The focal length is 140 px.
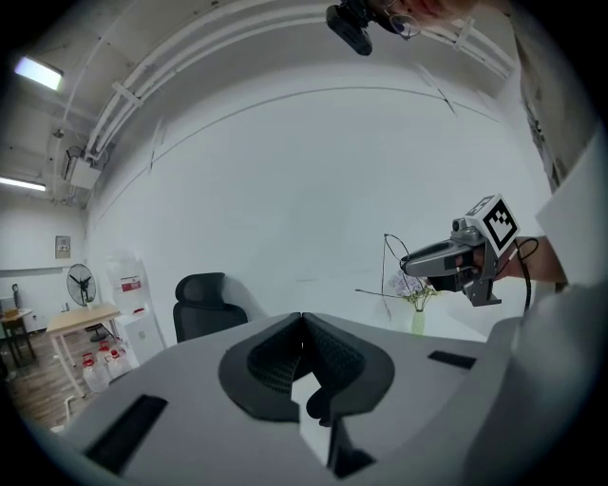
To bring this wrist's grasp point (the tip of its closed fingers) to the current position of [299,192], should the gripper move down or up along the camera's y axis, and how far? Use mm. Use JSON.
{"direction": "up", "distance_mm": 287}

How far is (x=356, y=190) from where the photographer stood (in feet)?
1.940

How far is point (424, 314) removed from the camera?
1.687 feet

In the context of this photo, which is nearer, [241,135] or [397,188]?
[397,188]

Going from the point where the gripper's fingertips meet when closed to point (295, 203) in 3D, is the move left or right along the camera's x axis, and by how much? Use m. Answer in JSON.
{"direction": "left", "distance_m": 0.041}

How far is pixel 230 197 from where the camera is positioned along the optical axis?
68.3 cm

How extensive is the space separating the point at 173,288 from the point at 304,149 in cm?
118.1

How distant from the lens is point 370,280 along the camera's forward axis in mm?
579

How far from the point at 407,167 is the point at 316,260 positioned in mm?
627

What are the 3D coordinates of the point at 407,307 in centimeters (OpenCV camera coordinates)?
(48.2, 29.7, 54.8)

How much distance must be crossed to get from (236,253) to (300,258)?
0.329 m

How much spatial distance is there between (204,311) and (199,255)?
31.6cm

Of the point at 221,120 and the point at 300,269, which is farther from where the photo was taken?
the point at 221,120

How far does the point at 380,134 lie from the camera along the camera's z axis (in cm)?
56.9

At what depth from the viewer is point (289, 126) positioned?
0.636 m

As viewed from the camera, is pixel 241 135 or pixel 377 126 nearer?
pixel 377 126

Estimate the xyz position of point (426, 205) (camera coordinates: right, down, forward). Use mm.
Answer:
(579, -179, 542)

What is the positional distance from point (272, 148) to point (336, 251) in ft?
1.987

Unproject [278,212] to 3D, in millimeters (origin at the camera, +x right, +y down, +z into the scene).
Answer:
(-112, -144, 644)

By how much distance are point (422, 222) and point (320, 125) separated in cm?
69.0

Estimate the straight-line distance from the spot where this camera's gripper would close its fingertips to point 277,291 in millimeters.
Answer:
578

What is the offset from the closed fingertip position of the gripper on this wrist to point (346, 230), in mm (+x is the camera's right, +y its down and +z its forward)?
(177, -110, 489)

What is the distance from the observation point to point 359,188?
0.590 metres

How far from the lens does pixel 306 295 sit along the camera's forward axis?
0.624 metres

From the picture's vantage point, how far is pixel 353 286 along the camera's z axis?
0.591 metres
